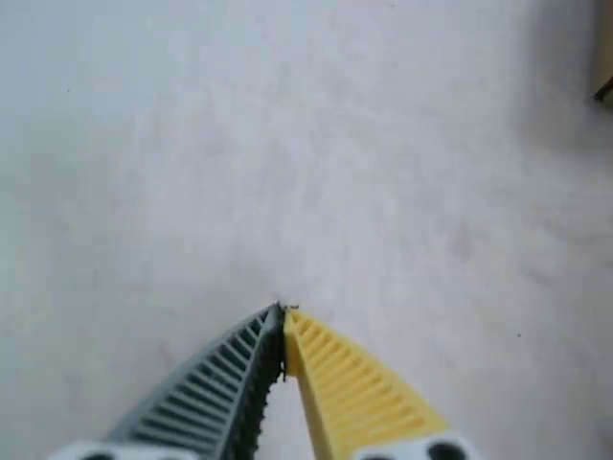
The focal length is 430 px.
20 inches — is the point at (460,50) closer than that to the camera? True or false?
True.
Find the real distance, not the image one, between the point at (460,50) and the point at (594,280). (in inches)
4.3
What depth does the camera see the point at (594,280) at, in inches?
6.2
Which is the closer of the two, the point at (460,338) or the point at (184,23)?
point at (460,338)
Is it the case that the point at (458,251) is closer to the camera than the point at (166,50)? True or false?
True.
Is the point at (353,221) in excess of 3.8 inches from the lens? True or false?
True.
